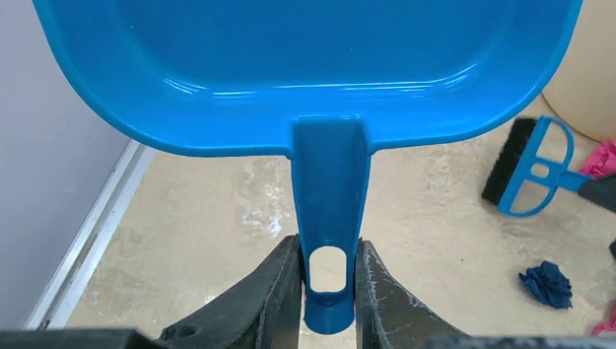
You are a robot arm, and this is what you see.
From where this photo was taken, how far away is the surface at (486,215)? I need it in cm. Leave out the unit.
44.6
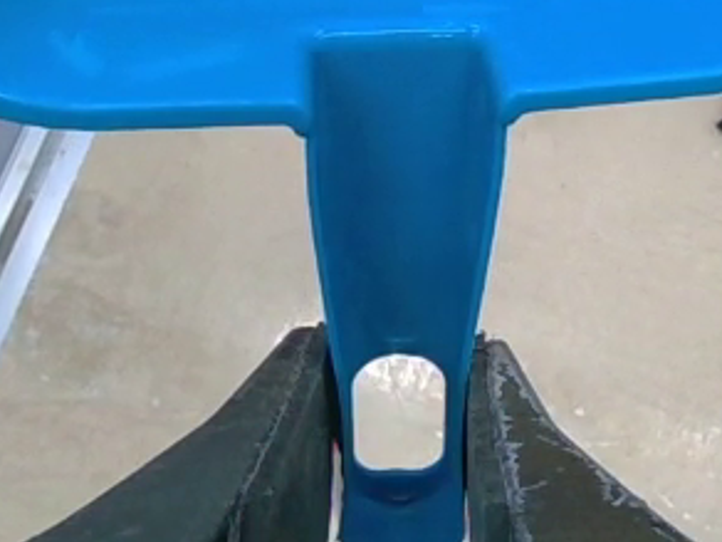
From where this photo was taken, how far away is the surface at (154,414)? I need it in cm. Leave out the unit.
46.2
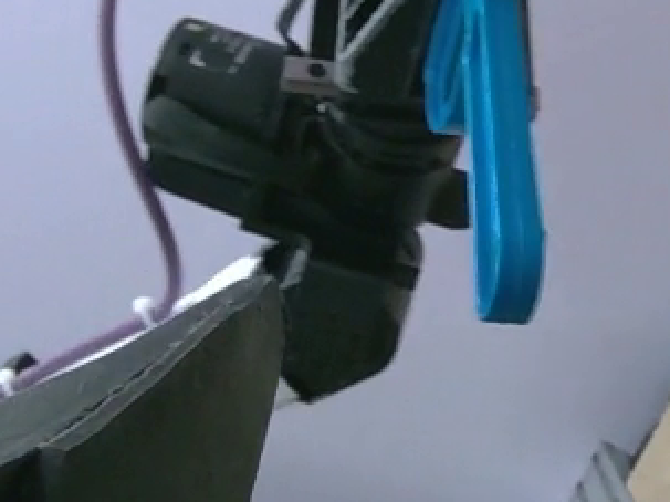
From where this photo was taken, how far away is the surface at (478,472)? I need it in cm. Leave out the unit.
85.2
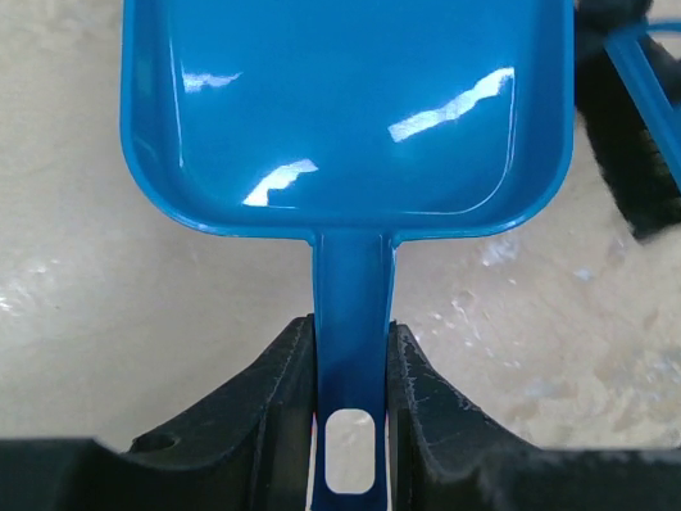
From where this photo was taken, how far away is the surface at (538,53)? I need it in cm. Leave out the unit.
15.2
